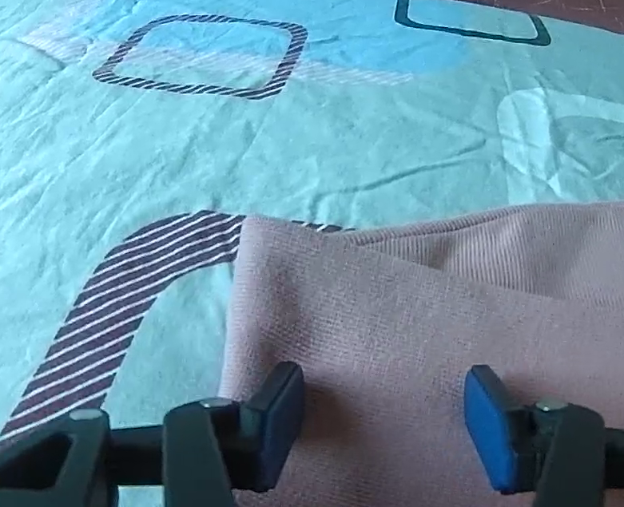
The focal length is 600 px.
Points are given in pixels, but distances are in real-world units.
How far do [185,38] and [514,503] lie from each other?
1.003ft

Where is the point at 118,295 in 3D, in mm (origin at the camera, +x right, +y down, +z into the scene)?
(-63, 14, 186)

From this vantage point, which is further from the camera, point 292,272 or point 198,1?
point 198,1

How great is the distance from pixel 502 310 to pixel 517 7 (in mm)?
1143

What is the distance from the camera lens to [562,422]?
0.093m

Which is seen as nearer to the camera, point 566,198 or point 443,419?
point 443,419

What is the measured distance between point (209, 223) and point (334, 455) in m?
0.104

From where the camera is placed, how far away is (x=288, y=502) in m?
0.132

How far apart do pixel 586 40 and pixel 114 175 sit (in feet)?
1.062

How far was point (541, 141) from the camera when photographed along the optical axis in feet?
0.860

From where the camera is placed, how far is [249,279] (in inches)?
6.98

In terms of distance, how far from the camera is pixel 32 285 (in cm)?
18.7

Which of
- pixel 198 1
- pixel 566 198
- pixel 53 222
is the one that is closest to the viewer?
pixel 53 222

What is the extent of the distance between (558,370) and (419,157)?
0.119 meters

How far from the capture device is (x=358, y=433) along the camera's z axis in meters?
0.147

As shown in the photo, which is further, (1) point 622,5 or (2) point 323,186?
(1) point 622,5

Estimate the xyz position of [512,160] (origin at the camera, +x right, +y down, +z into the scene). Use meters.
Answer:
(0.088, -0.041, 0.250)

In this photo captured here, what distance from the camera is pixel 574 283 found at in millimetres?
190

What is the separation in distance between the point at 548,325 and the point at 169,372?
4.50 inches

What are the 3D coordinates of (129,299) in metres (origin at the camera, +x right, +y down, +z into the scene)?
(-0.059, 0.015, 0.185)

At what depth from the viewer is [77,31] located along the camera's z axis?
0.341m

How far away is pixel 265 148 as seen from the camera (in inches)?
9.86

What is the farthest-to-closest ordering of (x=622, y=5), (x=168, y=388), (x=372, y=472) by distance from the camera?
(x=622, y=5)
(x=168, y=388)
(x=372, y=472)
